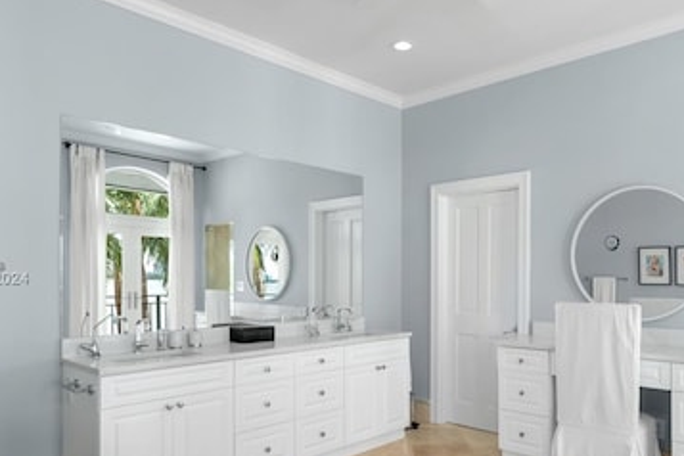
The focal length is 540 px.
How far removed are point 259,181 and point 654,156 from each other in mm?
2693

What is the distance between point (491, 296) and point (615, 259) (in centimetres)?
108

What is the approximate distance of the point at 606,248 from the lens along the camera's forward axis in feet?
11.6

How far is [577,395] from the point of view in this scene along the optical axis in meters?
2.94

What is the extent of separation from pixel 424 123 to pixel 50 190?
3.01 metres

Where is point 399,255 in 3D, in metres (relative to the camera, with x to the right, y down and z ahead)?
(0.55, 0.27, 4.92)

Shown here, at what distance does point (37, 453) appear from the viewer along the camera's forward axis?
9.45 ft

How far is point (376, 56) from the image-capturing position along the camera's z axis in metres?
4.17

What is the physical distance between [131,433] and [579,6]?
3.51 meters

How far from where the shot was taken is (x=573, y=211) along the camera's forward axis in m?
3.77

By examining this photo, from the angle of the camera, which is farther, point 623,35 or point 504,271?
point 504,271

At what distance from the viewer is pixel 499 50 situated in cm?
397

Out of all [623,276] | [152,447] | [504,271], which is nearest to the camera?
[152,447]

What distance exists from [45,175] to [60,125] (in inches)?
11.2

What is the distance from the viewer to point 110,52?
3.34m

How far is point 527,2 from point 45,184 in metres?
2.93

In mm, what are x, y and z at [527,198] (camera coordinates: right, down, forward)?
(1448, -221, 4044)

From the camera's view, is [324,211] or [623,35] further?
[324,211]

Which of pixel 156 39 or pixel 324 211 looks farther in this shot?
pixel 324 211

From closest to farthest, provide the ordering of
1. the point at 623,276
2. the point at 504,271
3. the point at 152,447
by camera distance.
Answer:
the point at 152,447, the point at 623,276, the point at 504,271

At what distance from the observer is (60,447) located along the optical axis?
294 centimetres

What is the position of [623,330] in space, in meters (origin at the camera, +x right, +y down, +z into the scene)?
(1.59, 0.58, 2.82)

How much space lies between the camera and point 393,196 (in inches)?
195
